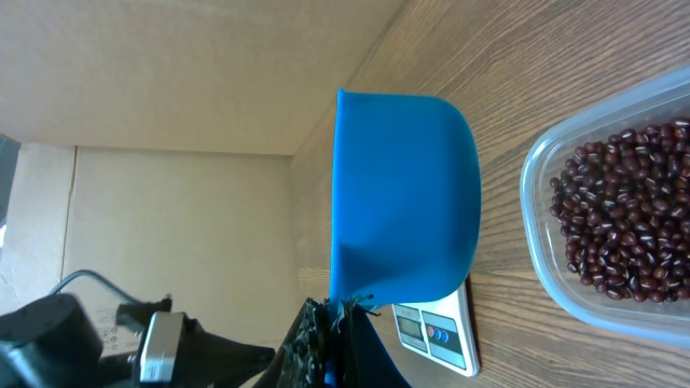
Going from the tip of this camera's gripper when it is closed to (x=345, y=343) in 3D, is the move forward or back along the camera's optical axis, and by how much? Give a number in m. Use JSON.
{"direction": "back", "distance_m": 0.024}

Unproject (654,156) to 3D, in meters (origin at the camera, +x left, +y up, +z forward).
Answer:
(-0.163, 0.018, 0.181)

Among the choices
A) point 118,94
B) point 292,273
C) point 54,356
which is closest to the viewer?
point 54,356

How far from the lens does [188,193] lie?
1.027 m

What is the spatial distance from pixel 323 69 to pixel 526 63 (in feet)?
1.384

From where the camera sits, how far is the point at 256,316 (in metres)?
1.060

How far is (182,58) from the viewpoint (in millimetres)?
586

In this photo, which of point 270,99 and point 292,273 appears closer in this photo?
point 270,99

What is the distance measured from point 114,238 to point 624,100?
108.3 cm

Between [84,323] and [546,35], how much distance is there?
1.519 feet

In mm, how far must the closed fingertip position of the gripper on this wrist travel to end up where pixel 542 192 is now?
183

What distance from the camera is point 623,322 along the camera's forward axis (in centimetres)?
17.0

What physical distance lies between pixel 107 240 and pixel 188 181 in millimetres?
258

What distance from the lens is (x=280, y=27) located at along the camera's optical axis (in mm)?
537

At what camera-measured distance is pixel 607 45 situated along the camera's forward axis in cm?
24.2

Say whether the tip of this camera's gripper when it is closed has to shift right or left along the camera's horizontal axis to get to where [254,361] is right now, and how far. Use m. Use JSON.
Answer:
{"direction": "left", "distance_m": 0.083}

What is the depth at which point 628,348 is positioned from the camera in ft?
0.770

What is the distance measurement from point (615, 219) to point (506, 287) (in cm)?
15.8

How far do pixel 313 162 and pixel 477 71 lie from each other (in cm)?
62.2

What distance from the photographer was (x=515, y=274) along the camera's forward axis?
0.322m

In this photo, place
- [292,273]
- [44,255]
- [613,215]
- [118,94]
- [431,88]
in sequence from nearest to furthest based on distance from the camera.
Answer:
1. [613,215]
2. [431,88]
3. [118,94]
4. [44,255]
5. [292,273]

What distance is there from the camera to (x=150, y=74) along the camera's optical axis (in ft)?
2.044

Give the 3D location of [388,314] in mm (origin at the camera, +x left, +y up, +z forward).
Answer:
(-75, -196, 559)

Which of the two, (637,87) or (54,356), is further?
(54,356)

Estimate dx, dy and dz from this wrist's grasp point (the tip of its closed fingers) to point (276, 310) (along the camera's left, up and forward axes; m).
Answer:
(0.203, -0.337, 0.996)

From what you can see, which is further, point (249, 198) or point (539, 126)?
point (249, 198)

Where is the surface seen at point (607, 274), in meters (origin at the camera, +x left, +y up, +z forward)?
(-0.148, -0.046, 0.193)
